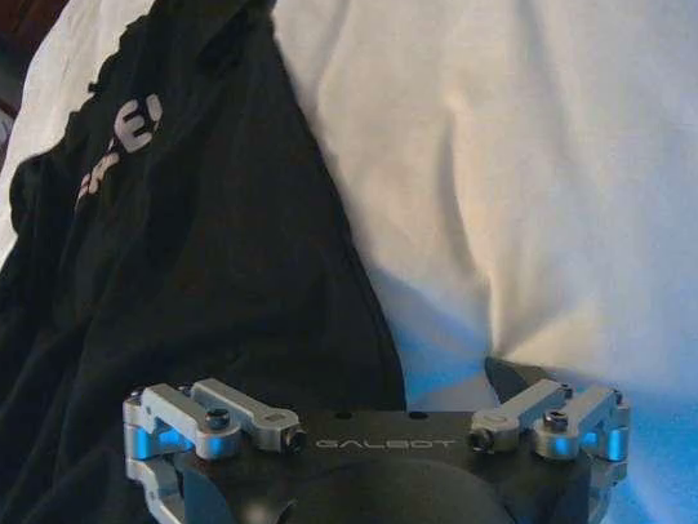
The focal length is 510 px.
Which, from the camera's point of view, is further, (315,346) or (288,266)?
(288,266)

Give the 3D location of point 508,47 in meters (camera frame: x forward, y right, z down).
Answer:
(0.226, 0.072, -0.097)

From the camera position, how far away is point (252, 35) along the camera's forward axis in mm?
409

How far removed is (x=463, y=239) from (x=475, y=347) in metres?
0.046

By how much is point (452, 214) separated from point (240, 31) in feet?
1.002

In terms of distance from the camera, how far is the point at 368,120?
0.277m

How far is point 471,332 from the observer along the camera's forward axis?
7.79 inches

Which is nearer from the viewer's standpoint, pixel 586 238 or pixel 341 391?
pixel 586 238

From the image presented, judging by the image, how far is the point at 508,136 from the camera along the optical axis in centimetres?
21.2

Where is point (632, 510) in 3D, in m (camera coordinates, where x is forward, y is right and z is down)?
(0.152, 0.085, 0.074)

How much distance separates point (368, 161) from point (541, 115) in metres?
0.092

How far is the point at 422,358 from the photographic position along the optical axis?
208 mm

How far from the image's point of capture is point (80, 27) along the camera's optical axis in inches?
41.36

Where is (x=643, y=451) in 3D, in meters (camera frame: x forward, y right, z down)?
(0.153, 0.089, 0.057)

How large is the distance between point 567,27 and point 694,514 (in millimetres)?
181

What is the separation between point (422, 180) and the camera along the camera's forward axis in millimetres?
237

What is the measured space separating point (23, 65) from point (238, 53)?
3212 millimetres

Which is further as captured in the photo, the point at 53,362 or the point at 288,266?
the point at 53,362

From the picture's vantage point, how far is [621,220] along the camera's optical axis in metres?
0.174

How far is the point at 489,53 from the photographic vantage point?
23.3 cm

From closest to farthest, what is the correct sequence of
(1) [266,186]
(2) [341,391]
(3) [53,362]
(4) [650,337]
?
(4) [650,337] → (2) [341,391] → (1) [266,186] → (3) [53,362]

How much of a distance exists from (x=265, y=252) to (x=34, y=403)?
0.248m

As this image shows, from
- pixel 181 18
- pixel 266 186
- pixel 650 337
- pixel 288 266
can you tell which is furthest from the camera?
pixel 181 18
